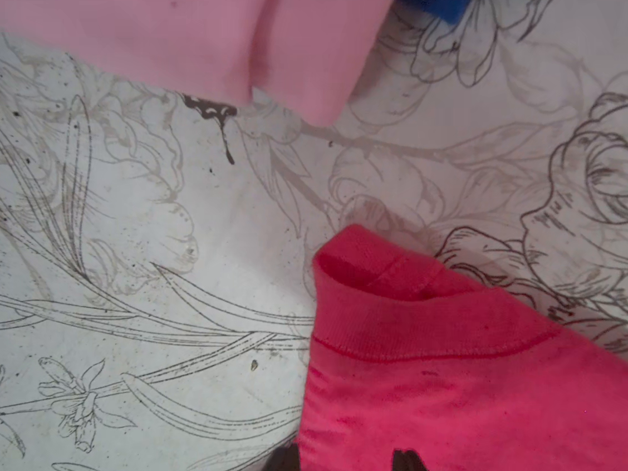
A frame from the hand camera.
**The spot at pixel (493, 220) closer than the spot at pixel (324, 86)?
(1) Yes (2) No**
2

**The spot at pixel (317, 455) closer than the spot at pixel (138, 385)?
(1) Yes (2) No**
1

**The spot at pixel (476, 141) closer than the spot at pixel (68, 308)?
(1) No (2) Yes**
2

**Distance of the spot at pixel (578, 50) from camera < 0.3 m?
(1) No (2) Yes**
2

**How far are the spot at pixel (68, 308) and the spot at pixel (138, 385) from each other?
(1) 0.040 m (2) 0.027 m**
1

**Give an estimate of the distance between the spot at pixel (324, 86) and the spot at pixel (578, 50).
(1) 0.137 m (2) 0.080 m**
2

